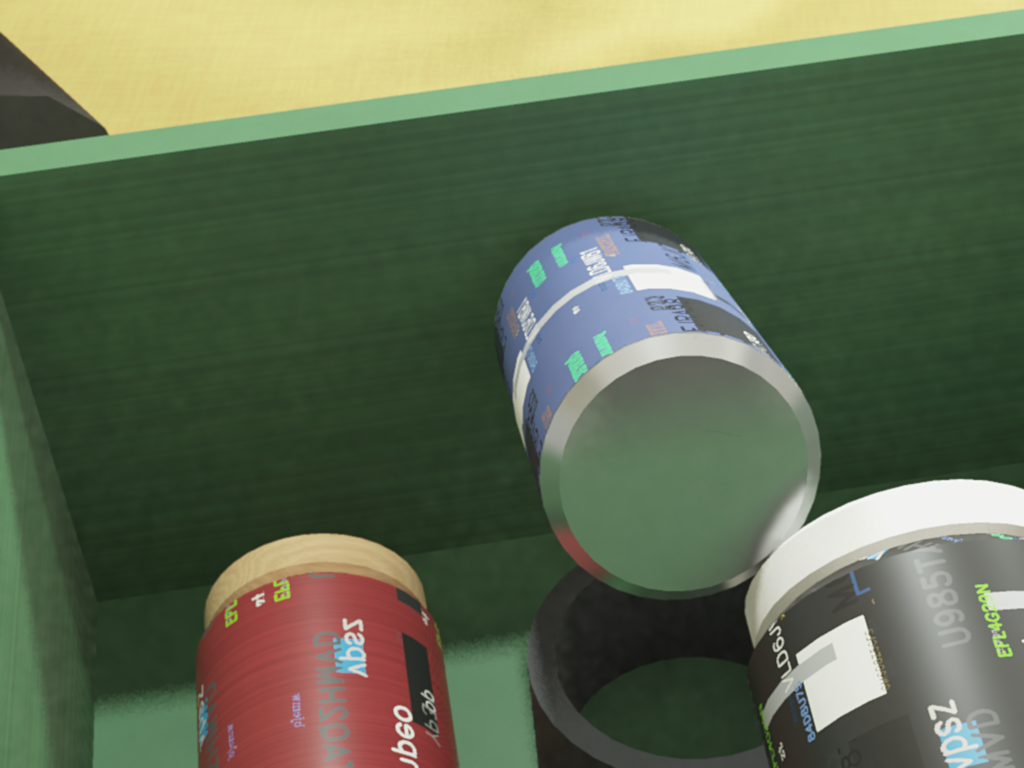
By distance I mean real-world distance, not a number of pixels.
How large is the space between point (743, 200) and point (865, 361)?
0.079 m

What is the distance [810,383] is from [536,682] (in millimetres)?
144

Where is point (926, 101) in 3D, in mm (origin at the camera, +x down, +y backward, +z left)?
(-79, -566, -116)

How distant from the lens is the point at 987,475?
66.3 cm

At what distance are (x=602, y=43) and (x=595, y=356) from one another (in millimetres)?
445

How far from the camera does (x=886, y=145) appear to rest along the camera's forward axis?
574mm

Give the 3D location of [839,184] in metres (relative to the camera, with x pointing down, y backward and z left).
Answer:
(-0.057, -0.581, -0.094)

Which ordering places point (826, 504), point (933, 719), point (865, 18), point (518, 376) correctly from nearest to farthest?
point (933, 719) < point (518, 376) < point (826, 504) < point (865, 18)

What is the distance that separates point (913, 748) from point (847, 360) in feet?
0.738

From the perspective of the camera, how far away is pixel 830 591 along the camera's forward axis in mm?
447

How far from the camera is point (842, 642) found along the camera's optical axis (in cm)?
43.9

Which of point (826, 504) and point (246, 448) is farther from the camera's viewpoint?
point (826, 504)

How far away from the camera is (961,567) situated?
0.438m

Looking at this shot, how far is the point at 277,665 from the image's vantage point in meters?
0.533

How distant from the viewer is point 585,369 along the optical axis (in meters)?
0.460

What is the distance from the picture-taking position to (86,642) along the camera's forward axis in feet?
2.033

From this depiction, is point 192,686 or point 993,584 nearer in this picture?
point 993,584
